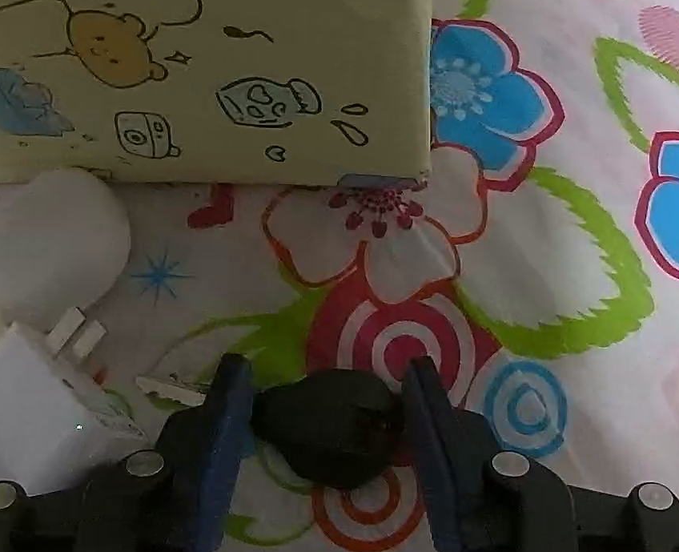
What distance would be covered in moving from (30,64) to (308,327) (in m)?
0.100

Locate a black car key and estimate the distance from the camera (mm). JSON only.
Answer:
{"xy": [331, 424], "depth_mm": 118}

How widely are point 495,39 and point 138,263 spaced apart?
0.155m

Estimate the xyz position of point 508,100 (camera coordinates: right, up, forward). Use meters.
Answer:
(0.060, 0.062, 0.160)

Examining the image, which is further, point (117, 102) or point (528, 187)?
point (528, 187)

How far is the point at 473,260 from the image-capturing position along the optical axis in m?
0.140

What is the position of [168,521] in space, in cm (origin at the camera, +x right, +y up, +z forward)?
(-2.7, -4.0, 6.9)

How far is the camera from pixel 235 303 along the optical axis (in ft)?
0.453

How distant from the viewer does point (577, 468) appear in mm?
118

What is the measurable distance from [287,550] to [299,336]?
59 mm

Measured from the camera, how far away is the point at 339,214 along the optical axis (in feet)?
0.482

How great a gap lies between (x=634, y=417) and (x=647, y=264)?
49mm

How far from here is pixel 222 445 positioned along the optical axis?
0.287 feet

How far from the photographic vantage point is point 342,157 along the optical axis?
0.124 meters

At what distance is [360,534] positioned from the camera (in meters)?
0.115

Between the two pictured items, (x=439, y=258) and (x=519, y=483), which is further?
(x=439, y=258)

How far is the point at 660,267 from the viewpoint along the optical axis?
137 millimetres

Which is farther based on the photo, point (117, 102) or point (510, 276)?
point (510, 276)
